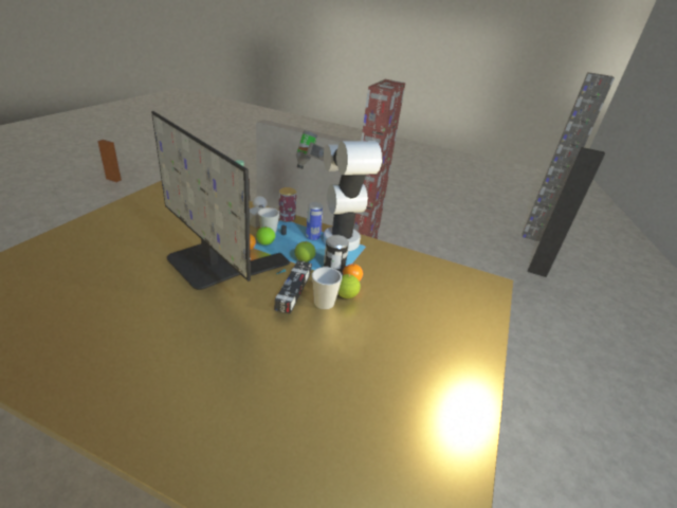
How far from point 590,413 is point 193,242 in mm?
2048

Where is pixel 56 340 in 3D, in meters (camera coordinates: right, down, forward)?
(-0.682, 0.209, 0.984)

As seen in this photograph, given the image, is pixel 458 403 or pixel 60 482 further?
pixel 60 482

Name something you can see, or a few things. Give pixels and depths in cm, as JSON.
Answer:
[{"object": "cup", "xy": [269, 221], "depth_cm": 143.6}, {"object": "box", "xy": [292, 287], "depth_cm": 118.6}, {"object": "can", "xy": [314, 220], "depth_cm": 143.7}]

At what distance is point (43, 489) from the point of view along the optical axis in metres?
1.490

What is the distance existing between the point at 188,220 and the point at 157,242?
0.190m

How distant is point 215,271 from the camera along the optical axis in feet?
4.128

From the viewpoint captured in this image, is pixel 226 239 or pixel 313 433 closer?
pixel 313 433

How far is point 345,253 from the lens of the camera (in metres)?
1.290

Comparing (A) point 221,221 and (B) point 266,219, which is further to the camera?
(B) point 266,219

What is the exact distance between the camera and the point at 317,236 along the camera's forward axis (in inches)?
58.27

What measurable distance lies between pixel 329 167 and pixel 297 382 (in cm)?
88.9

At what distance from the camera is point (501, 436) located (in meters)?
1.869

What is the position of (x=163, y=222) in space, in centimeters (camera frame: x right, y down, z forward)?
(-63.9, -11.4, 148.5)

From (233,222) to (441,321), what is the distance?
651 mm

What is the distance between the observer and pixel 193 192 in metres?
1.176

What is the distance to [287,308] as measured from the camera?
44.79 inches

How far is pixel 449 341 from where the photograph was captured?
112.0 centimetres
